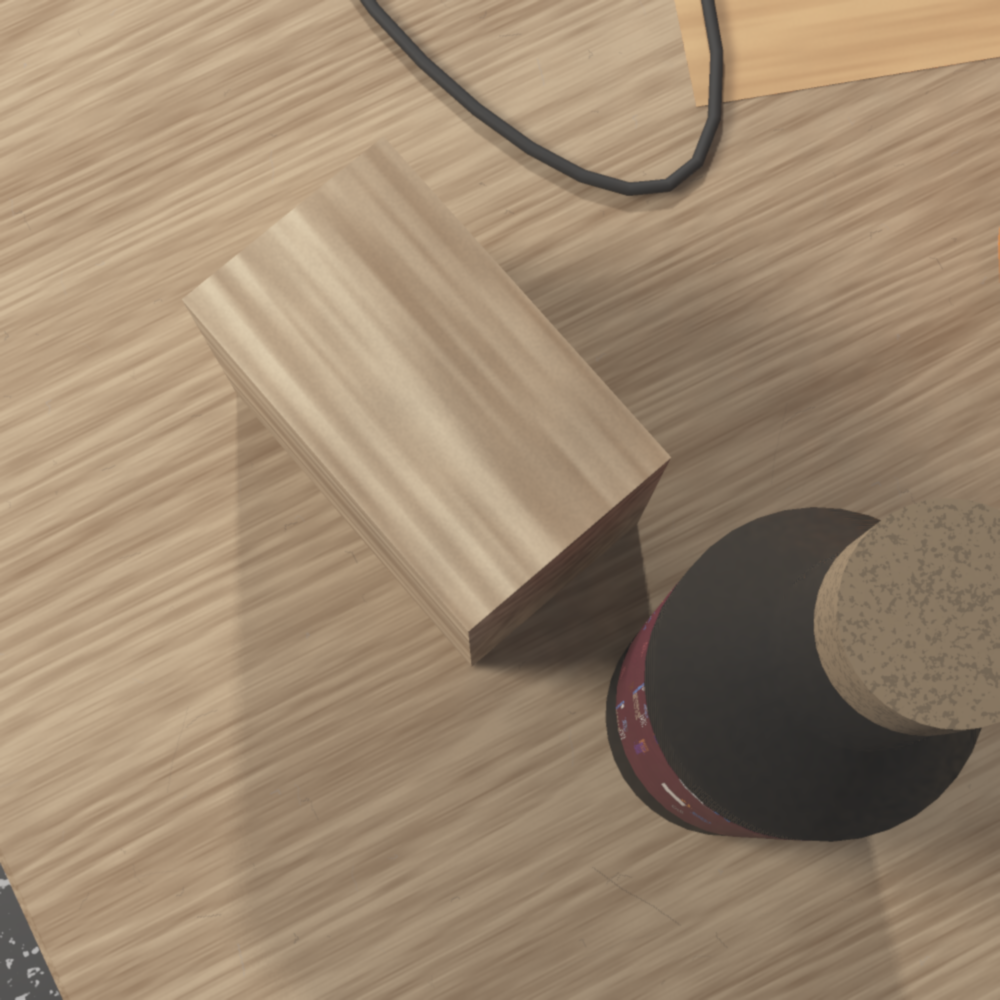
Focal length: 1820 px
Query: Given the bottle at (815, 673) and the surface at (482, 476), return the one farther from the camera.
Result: The surface at (482, 476)
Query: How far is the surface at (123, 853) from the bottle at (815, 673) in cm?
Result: 24.9 cm
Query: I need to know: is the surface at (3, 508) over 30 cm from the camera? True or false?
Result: True
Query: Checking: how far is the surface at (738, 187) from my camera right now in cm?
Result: 48.7 cm
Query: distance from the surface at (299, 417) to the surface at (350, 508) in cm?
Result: 3.7 cm
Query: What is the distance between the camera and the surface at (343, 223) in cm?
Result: 39.3 cm
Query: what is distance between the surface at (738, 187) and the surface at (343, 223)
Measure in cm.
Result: 13.7 cm
